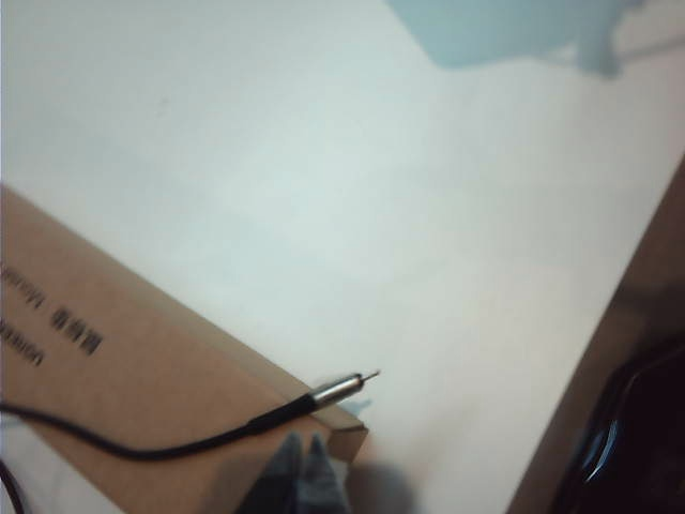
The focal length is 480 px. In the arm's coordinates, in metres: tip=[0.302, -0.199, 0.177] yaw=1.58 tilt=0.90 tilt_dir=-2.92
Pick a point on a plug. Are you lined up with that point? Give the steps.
Plug: at (345, 383)
Where the gripper would land if lowered vertically: (409, 450)
Error right in the picture ≈ -0.013 m
Error up in the picture ≈ 0.021 m
Picture right, in the arm's axes = (cos(yaw), sin(yaw)) = (cos(1.58), sin(1.58)) = (-0.009, 1.000)
Picture up, in the arm's axes = (-sin(yaw), cos(yaw)) = (-1.000, -0.009)
Move = error right * picture right + error up * picture up = -0.013 * (-0.009, 1.000) + 0.021 * (-1.000, -0.009) = (-0.021, -0.013) m
Target = tip + move = (0.302, -0.199) + (-0.021, -0.013) = (0.281, -0.212) m
Length of the move = sqrt((-0.021)^2 + (-0.013)^2) = 0.025 m
Lined up (within 0.02 m)? 0.025 >= 0.02, so no
